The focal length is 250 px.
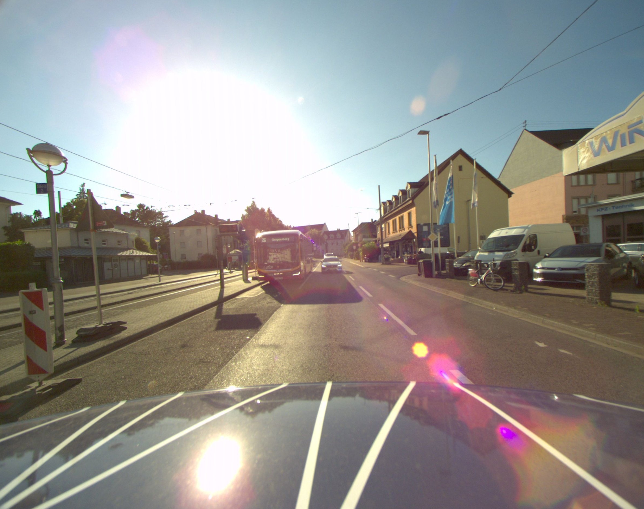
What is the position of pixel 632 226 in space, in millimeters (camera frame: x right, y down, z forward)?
(21187, -1929, 16171)

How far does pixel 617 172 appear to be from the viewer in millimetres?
7240

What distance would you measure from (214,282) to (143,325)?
42.1 ft

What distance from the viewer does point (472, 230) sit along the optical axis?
93.6 feet

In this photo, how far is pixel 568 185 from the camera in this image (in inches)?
1115

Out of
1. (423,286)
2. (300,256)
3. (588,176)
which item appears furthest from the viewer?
(300,256)

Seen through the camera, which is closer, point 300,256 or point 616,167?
point 616,167

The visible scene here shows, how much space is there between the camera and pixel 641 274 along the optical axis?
6813 millimetres

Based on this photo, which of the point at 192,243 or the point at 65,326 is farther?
the point at 192,243

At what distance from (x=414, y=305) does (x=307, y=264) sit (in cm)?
1208

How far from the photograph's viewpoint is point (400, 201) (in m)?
34.5

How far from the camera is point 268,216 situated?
6173 cm

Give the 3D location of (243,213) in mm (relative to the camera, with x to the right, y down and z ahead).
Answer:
(-18418, -9479, 58650)

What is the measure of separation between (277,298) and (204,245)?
185ft

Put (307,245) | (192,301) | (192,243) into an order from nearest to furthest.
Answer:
(192,301) → (307,245) → (192,243)

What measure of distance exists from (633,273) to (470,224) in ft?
73.8

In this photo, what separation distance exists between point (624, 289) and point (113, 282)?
34876mm

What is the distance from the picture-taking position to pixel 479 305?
23.9 feet

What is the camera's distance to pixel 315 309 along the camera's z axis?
7.93 metres

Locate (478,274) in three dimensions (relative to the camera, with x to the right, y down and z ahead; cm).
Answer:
(621, 78, 957)

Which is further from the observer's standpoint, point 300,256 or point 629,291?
point 300,256

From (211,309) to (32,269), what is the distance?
2298cm

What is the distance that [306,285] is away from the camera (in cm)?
1407
